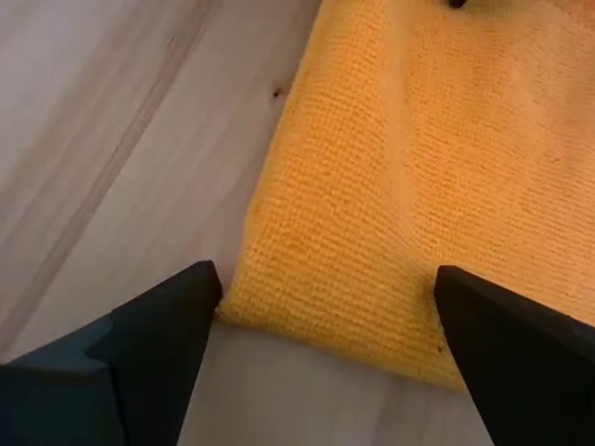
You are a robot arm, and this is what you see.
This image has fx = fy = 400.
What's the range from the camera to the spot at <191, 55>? 4.8 inches
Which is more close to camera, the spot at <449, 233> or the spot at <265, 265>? The spot at <265, 265>
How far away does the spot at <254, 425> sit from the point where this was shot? 4.1 inches
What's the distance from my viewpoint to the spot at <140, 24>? 4.8 inches
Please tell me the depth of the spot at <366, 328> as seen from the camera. 4.2 inches
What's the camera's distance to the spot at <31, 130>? 4.3 inches
